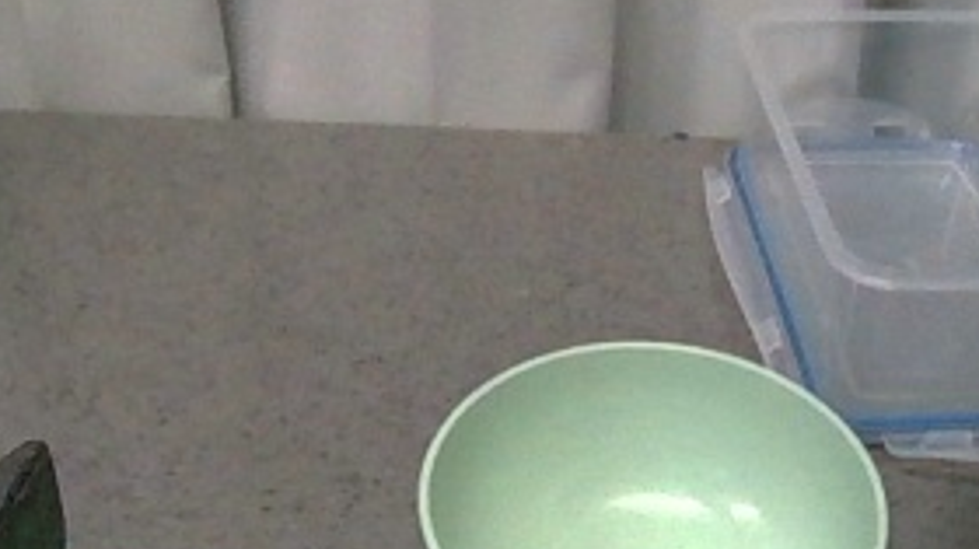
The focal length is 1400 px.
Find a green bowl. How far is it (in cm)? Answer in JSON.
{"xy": [652, 515], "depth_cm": 45.9}
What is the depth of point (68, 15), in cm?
68.7
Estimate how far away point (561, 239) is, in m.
0.62
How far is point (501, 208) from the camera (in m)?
0.64
